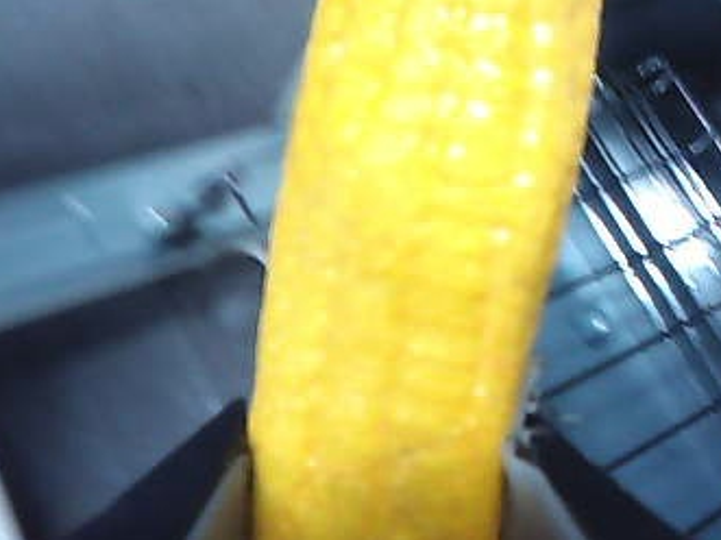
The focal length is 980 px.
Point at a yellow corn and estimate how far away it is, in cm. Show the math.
Pixel: (436, 140)
Edges: (272, 254), (543, 293)
Apparent span = √((543 - 272)² + (293 - 254)²) = 274 px
True span ≈ 3.2 cm
Distance = focal length · true span / apparent span = 980 · 3.2 / 274 = 11.4 cm
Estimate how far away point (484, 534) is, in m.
0.113
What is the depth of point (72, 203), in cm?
25.6
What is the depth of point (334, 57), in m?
0.109
